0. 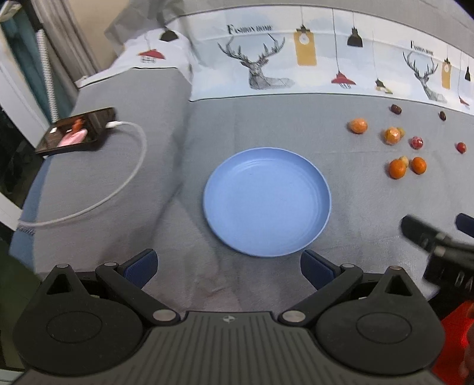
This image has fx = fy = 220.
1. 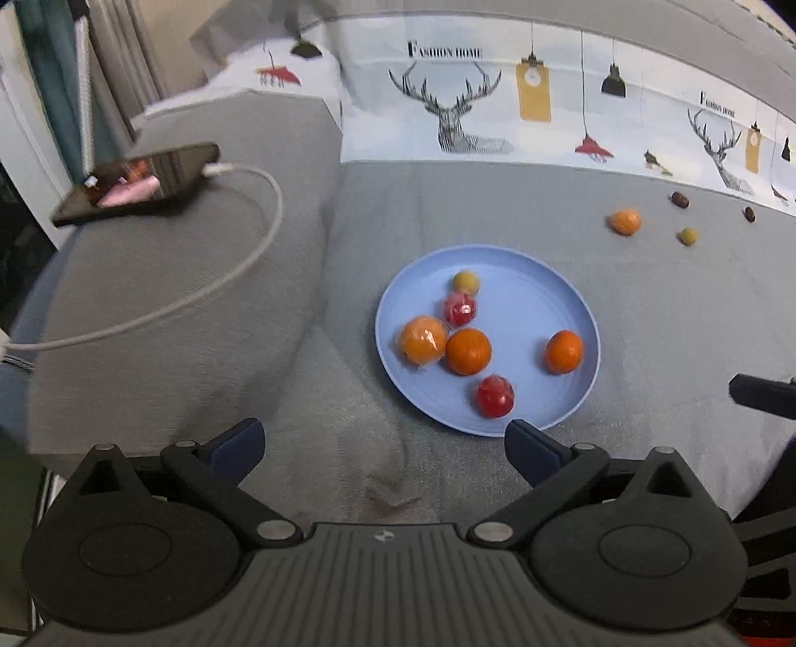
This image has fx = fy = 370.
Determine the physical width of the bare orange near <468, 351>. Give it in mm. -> about 39 mm
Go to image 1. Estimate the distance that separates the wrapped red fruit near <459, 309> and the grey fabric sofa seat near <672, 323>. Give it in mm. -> about 250 mm
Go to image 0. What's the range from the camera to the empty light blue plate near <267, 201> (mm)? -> about 351 mm
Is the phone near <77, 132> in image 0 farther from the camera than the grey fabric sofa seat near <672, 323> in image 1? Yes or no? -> no
